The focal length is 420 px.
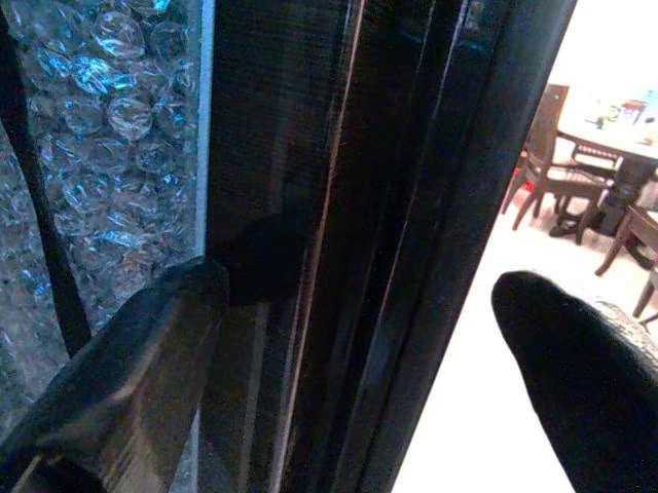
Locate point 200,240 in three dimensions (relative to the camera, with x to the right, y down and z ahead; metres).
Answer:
(-0.031, 0.000, 0.100)

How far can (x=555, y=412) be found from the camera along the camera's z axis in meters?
0.079

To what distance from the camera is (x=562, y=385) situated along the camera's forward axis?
0.077 meters

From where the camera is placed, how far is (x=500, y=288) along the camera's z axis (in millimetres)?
105

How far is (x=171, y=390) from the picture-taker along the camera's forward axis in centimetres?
6.8

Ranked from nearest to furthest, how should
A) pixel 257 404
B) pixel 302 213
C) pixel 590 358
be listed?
pixel 590 358 → pixel 302 213 → pixel 257 404

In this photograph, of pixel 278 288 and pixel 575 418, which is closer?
pixel 575 418

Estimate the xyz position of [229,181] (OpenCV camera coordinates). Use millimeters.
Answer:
(-22, -14, 92)

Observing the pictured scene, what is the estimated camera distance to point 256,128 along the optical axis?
88 mm

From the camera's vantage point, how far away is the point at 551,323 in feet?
0.271

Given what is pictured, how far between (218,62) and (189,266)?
4.3 cm

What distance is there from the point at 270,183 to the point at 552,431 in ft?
0.247

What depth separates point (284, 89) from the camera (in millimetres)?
86

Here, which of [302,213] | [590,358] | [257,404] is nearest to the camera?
[590,358]

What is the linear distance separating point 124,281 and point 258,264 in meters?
0.044

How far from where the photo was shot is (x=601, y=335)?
0.234ft

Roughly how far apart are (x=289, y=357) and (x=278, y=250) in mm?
33

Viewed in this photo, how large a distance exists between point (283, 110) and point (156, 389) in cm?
5.7

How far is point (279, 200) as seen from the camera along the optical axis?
0.091 meters

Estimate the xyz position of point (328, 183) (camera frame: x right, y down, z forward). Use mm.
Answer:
(0, -13, 89)

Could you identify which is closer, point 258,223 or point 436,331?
point 258,223
